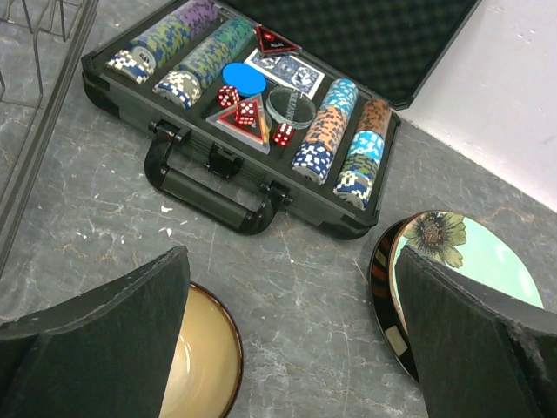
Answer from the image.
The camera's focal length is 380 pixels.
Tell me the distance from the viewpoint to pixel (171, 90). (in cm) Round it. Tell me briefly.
Pixel (171, 90) sits about 36 cm away.

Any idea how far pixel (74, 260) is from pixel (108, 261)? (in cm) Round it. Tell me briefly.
Looks like 3 cm.

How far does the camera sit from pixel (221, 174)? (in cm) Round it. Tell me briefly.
Roughly 38 cm.

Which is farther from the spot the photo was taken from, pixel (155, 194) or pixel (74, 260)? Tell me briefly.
Farther: pixel (155, 194)

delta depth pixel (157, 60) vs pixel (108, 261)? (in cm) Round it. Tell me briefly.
My estimate is 6 cm.

